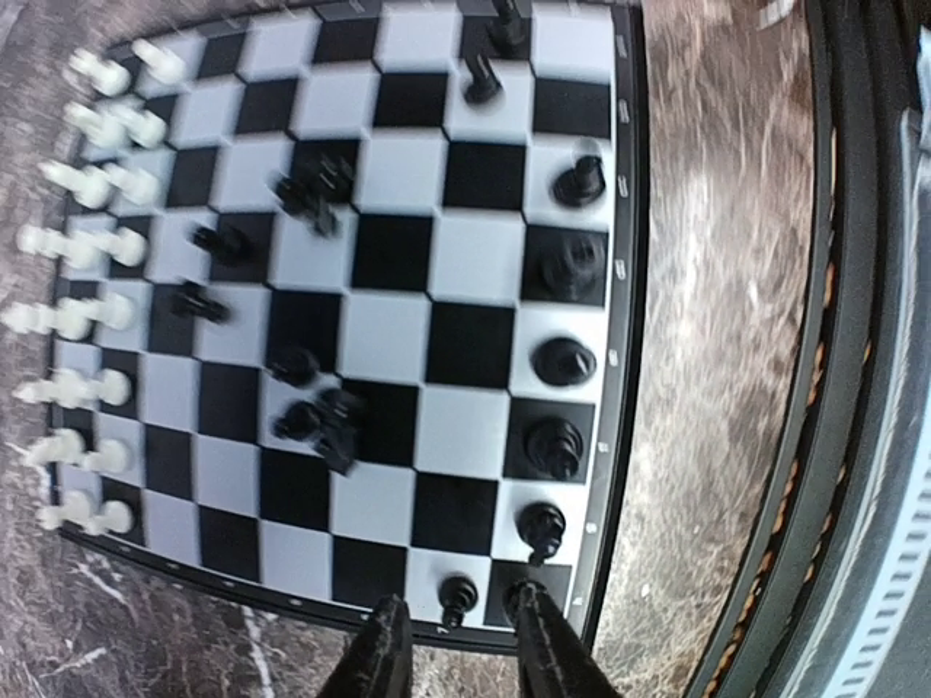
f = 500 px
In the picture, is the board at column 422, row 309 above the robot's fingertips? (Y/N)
Y

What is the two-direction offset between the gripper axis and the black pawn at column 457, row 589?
left: 0.1 centimetres / down: 6.6 centimetres

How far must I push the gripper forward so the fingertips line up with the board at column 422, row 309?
10.7 centimetres

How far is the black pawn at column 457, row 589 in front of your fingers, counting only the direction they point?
6.0 centimetres

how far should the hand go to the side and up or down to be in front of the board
left: 1.4 centimetres / up: 2.8 centimetres

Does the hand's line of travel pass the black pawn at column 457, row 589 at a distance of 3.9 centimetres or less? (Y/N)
N

